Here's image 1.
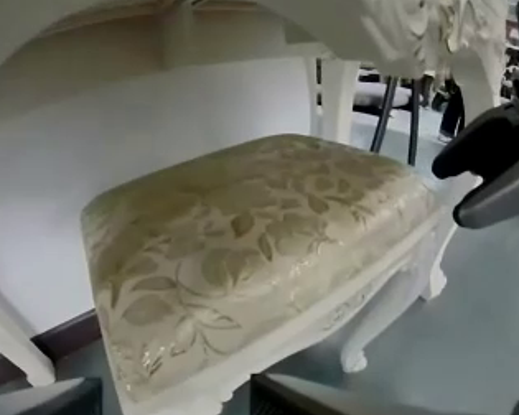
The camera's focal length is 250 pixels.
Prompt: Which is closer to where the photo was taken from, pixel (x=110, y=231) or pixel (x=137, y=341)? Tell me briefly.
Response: Pixel (x=137, y=341) is closer.

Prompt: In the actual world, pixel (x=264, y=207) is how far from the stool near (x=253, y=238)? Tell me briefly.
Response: The distance is about 3.9 centimeters.

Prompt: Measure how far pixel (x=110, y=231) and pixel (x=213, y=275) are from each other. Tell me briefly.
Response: Roughly 10.9 centimeters.

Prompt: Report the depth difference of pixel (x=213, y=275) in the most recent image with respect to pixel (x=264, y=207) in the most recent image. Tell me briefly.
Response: About -6.1 centimeters.

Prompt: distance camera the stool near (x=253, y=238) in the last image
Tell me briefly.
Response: Somewhere near 16.3 centimeters.

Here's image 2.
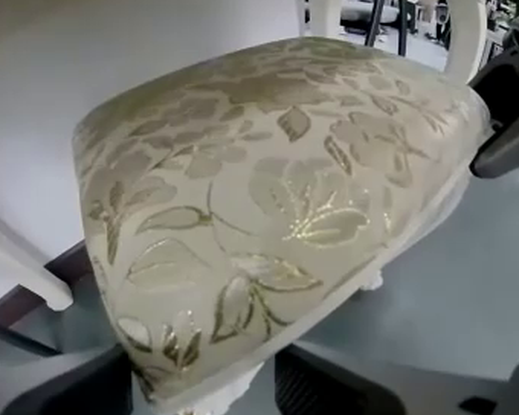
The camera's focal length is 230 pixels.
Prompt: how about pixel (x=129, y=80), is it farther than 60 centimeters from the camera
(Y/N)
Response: N

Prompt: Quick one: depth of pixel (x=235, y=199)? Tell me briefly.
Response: Roughly 10.0 centimeters.

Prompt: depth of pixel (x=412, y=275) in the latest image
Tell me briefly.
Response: It's 41.8 centimeters away.

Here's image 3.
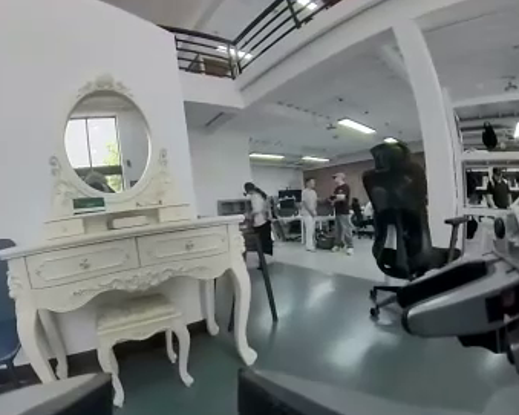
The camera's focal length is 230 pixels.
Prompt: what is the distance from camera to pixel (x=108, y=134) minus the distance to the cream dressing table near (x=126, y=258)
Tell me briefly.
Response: 29.8 centimeters behind.

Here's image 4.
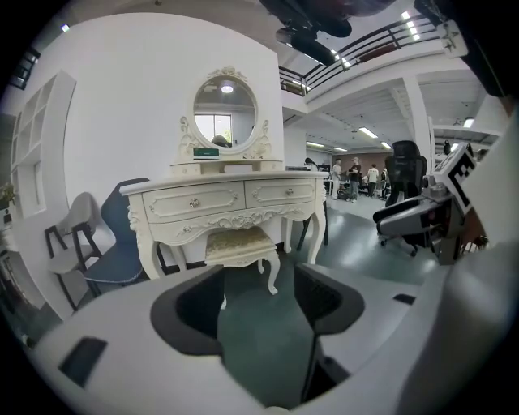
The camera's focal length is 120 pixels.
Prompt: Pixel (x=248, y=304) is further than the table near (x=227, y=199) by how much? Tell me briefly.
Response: That's about 14.3 centimeters.

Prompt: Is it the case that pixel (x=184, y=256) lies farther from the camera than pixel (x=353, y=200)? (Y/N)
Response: N

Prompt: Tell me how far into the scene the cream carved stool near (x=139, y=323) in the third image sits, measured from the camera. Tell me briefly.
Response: Depth: 63.9 centimeters.

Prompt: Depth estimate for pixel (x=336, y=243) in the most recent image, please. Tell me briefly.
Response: It's roughly 110.2 centimeters from the lens.

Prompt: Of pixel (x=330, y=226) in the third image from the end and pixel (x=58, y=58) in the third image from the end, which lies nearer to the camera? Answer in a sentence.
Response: Pixel (x=330, y=226) in the third image from the end is in front.

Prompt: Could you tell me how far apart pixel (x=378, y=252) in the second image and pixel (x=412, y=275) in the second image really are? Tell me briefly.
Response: Roughly 42.4 centimeters in a straight line.

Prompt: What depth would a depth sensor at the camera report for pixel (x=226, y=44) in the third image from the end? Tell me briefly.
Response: Roughly 43.9 centimeters.

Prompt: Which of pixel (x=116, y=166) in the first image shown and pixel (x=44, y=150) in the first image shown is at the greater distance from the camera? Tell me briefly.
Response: Looks like pixel (x=116, y=166) in the first image shown.

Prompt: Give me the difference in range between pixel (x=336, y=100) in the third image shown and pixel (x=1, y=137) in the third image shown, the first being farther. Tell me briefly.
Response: About 307.5 centimeters further away.

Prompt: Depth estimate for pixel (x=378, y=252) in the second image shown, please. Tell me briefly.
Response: It's about 9.5 centimeters away.

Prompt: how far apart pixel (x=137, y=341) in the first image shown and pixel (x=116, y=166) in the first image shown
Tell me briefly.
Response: Best guess: 37.1 centimeters.

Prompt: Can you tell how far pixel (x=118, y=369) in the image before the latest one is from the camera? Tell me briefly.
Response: 74.8 centimeters from the camera.

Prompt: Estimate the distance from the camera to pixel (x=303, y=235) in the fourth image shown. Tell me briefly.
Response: Approximately 102.8 centimeters.

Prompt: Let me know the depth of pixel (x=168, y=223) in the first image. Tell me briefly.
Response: About 18.3 centimeters.

